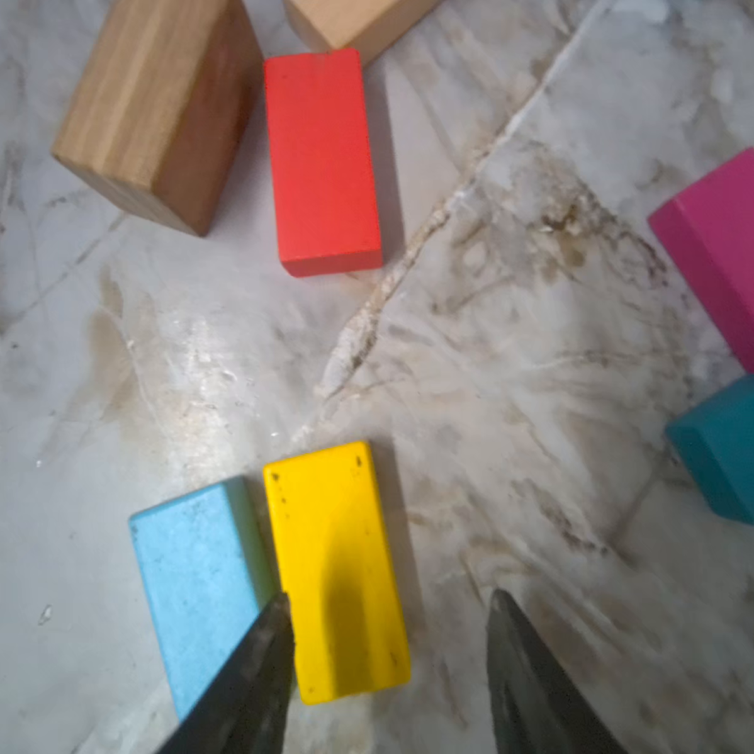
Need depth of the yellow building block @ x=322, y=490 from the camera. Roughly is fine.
11 centimetres
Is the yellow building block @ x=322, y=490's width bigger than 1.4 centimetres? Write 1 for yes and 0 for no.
1
